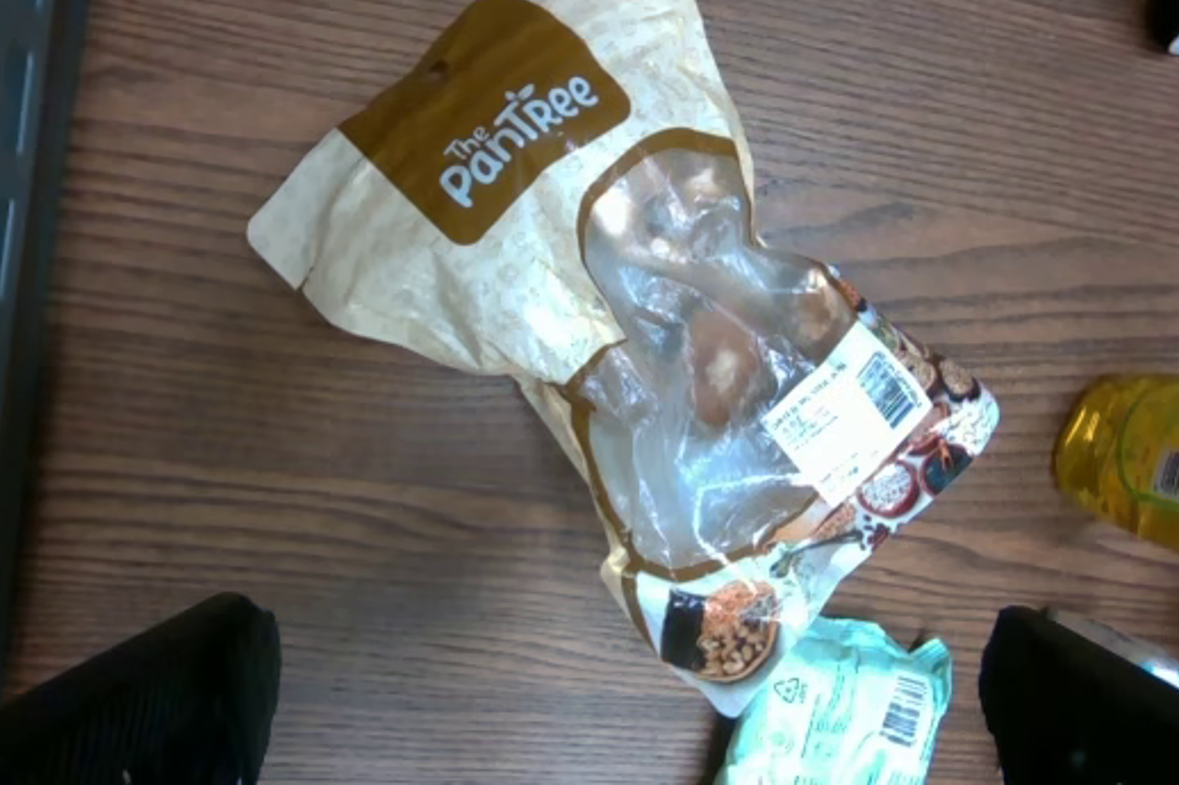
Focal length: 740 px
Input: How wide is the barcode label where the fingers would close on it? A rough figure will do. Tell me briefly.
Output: Approximately 5 cm.
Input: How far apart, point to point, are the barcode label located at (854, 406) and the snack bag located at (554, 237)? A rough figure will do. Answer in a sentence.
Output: I'd say 11 cm.
